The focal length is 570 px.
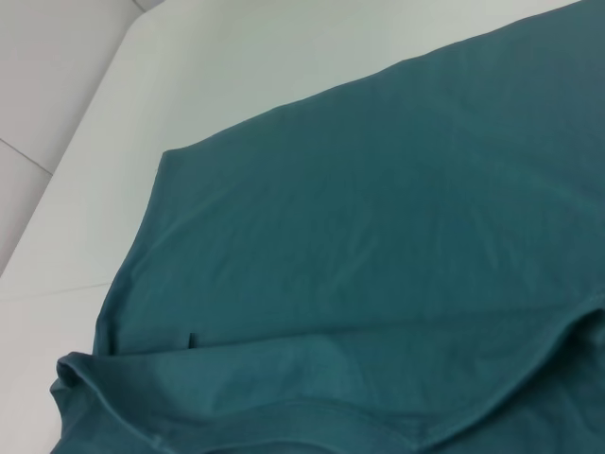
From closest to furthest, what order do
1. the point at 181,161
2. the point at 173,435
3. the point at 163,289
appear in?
1. the point at 173,435
2. the point at 163,289
3. the point at 181,161

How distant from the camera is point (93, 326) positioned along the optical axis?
0.592 meters

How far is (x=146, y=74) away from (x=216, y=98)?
0.776ft

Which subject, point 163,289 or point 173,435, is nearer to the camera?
point 173,435

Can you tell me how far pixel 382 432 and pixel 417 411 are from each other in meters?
0.025

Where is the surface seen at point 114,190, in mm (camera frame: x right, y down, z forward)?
(-247, -49, 736)

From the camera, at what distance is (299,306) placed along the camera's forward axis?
0.430 metres

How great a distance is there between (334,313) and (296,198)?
133 mm

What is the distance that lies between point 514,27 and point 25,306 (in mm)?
626

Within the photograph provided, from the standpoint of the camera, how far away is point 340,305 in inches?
16.00

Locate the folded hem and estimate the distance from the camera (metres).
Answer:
(303,416), 0.374 metres

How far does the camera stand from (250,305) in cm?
46.4

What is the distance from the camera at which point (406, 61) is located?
1.690 feet

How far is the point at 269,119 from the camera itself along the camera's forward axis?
59.9cm

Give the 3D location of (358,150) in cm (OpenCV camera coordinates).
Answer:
(4.3, -6.6, 48.6)

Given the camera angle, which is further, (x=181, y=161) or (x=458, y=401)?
(x=181, y=161)

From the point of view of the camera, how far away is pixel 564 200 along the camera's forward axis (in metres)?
0.348

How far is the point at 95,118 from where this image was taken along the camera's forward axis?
915mm
